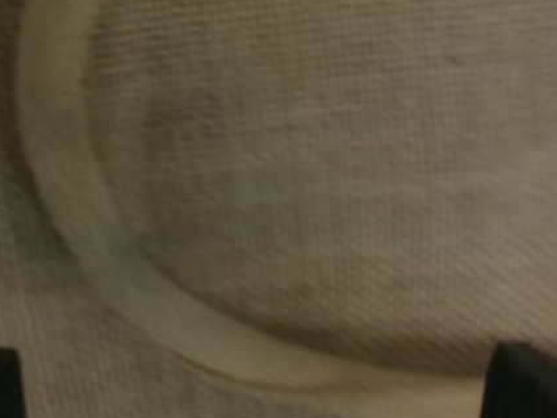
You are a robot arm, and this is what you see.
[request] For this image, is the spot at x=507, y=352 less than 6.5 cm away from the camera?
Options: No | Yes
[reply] No
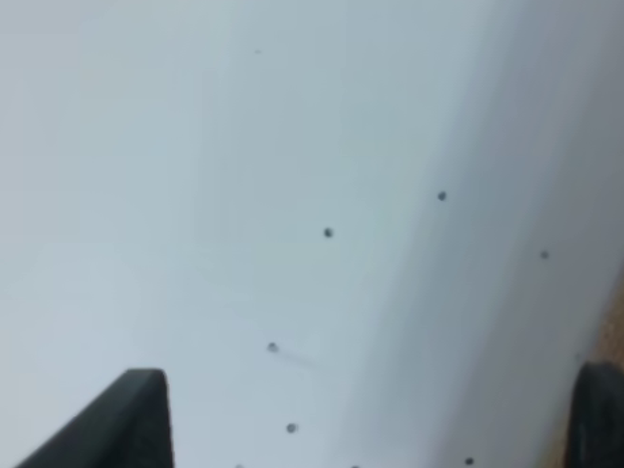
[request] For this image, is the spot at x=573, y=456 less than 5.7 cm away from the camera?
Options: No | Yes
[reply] No
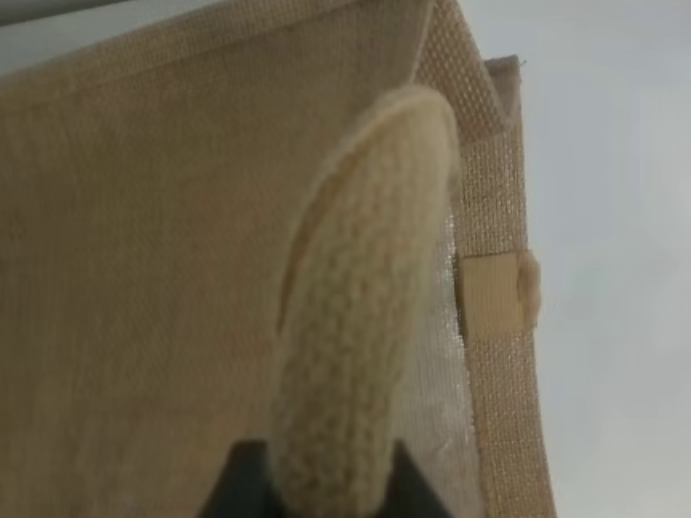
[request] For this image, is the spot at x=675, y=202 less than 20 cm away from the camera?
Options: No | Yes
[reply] No
